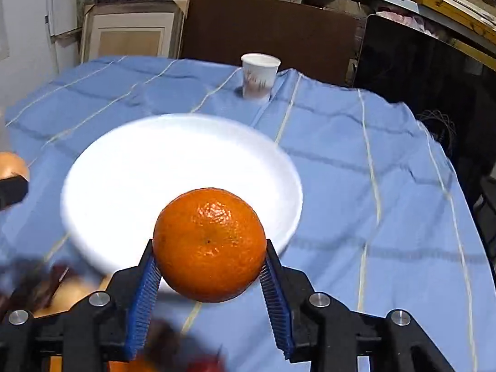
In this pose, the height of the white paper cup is 0.078 m.
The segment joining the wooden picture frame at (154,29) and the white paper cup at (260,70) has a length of 1.050 m.
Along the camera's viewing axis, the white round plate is 0.308 m out.
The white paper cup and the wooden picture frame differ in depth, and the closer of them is the white paper cup.
